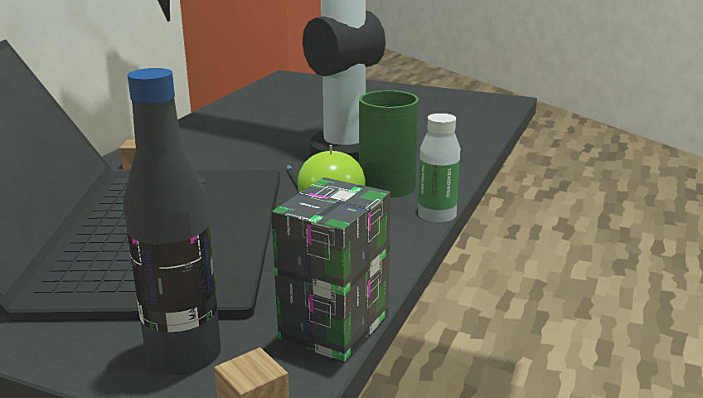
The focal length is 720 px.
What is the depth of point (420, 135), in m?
1.07
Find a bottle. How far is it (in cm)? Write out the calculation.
Pixel: (168, 235)
Endpoints: (145, 68), (189, 372)
Span in the image = √((189 - 145)² + (372 - 68)²) = 307 px
Physical span ≈ 23.5 cm
Distance = focal length × physical span / span in the image = 720 × 23.5 / 307 = 55.1 cm
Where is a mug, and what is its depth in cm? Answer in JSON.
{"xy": [389, 140], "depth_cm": 83.3}
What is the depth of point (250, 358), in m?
0.52
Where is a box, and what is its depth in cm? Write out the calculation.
Pixel: (332, 266)
Endpoints: (327, 355), (331, 178)
Span in the image = √((331 - 327)² + (355 - 178)²) = 177 px
Physical span ≈ 14.5 cm
Distance = focal length × physical span / span in the image = 720 × 14.5 / 177 = 59.0 cm
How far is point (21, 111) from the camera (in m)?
0.80
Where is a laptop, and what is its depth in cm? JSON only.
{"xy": [85, 217], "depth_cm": 79.0}
